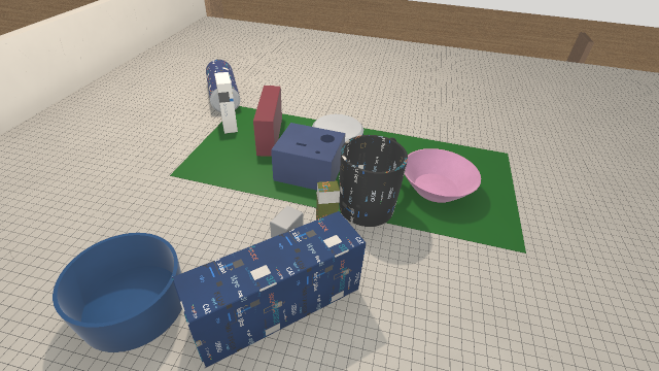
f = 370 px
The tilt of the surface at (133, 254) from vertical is 4°.
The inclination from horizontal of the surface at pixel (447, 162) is 54°.
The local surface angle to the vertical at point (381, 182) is 1°.
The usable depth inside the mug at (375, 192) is 89 mm.
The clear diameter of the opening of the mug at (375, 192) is 75 mm.
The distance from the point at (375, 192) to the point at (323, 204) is 64 mm.
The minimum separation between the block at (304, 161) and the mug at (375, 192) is 17 mm.
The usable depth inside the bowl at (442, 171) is 31 mm.
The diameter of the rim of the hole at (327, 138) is 21 mm.
